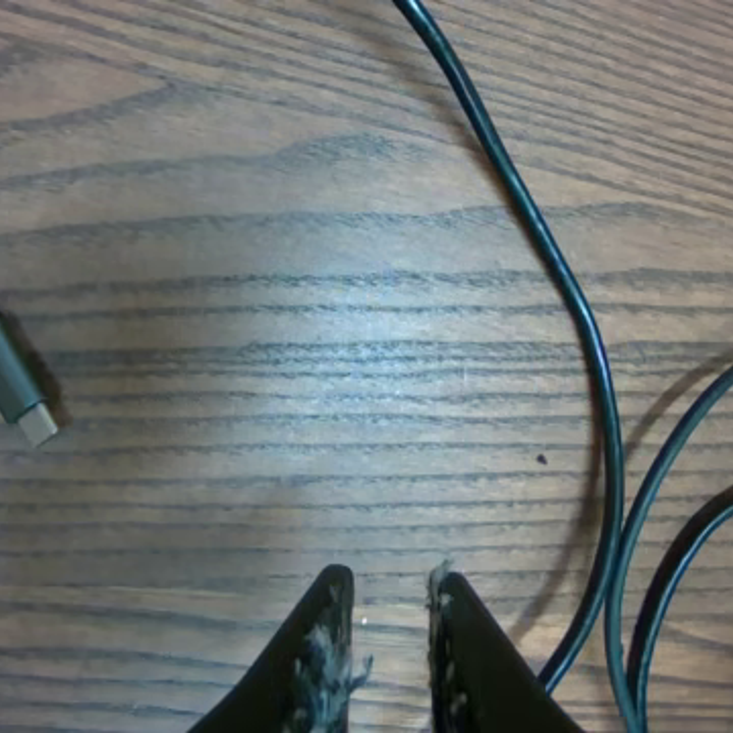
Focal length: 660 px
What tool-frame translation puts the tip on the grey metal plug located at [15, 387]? 0.081 meters left, then 0.007 meters up, then 0.052 meters forward
